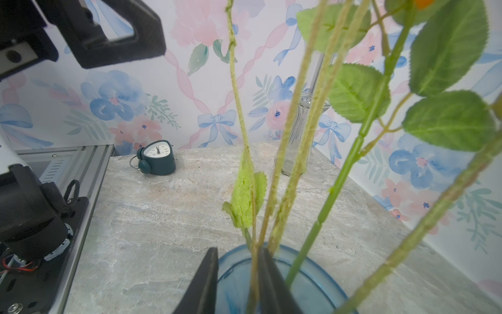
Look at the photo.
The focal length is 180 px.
The vase at <319, 296> sits on which side of the fingers, left or right? -> Right.
Please tell me if, in the camera image, the end effector must shift up or down to be aimed at the vase at <319, 296>. -> Down.
Please report the distance between the lens and the vase at <319, 296>. -> ~0.12 m.
